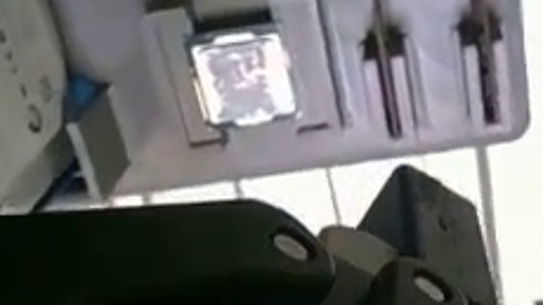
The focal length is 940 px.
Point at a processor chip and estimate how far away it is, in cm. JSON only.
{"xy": [241, 69], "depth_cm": 34.3}
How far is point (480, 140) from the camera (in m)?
0.367
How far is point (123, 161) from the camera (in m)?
0.366
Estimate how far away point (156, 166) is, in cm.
37.4
